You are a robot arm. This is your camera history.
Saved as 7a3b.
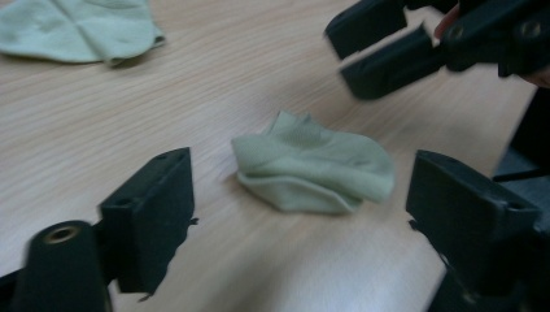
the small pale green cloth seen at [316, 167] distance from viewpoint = 16.0cm
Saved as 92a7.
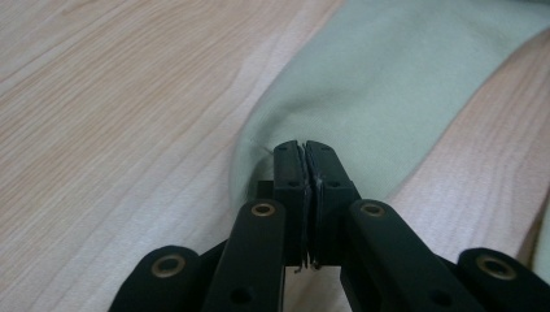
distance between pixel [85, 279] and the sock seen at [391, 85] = 13.7cm
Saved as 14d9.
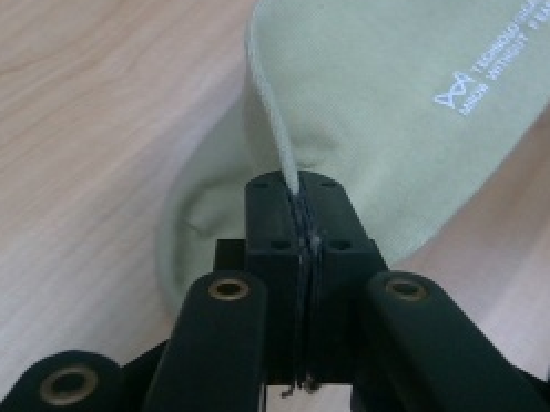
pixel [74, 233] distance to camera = 20.3cm
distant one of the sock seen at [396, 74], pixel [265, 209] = the sock seen at [396, 74]
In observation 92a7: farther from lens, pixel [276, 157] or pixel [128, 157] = pixel [128, 157]
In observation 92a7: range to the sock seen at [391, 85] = 10.9cm
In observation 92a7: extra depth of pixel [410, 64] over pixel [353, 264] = 4.2cm
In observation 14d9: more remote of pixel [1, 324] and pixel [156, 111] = pixel [156, 111]
